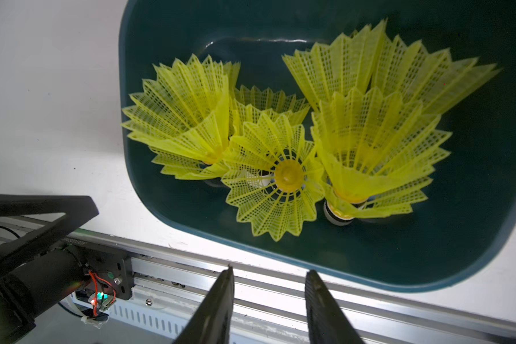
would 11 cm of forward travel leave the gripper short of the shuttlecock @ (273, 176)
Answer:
Nope
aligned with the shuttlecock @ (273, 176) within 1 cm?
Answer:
Nope
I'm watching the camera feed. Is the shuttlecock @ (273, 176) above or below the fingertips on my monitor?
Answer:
Above
